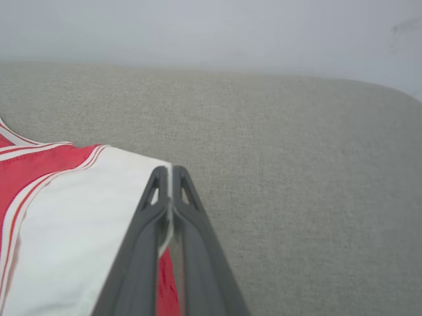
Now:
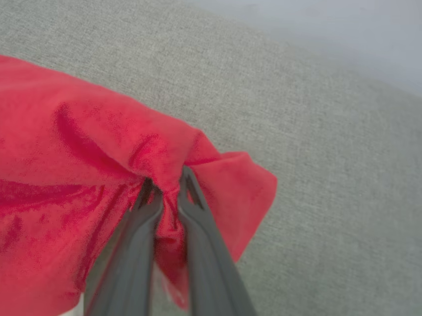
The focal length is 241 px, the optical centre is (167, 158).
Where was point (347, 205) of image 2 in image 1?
[271, 131]
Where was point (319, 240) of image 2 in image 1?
[257, 149]
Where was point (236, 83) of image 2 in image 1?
[192, 93]
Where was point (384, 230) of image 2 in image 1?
[299, 139]
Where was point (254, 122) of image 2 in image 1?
[206, 107]
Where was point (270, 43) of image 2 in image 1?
[209, 73]
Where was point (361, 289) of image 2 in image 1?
[292, 168]
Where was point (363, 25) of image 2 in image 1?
[276, 52]
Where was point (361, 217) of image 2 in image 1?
[282, 135]
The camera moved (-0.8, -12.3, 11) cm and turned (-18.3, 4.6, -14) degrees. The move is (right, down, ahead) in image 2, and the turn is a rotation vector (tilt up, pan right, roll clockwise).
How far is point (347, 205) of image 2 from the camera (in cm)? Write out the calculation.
In image 1: (271, 131)
Lens distortion: too large to triangulate
Depth ~ 16.0 cm
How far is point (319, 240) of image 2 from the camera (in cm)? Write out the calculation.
In image 1: (257, 149)
Lens distortion: small
Corrected for the turn = (257, 149) rotated by (18.3, -4.6, 14) degrees = (249, 91)
Shift in y = 91 - 240 = -149 px
Pixels from centre = 91 - 158 = -67 px
Depth = (focal length * move down - pixels from centre * move ahead) / shift = (241 * (-12.3) - (-67) * 11) / (-149) = (-2964.3 - (-737)) / (-149) = -2227.3 / (-149) = 14.9 cm
